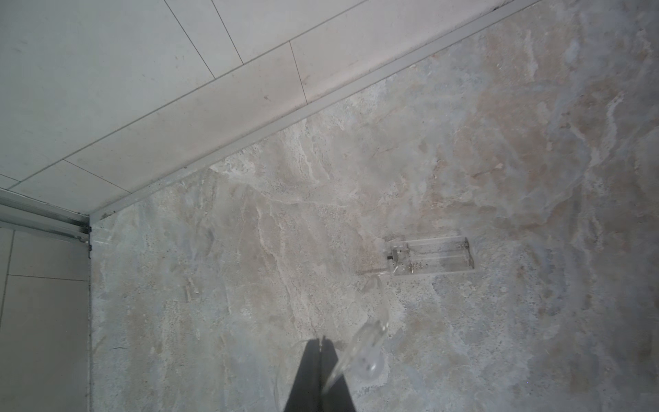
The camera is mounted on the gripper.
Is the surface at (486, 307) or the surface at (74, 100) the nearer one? the surface at (486, 307)
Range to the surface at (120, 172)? 322 mm
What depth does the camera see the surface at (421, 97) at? 295 mm
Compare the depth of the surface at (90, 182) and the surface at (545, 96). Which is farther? the surface at (90, 182)
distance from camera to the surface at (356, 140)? 293 mm
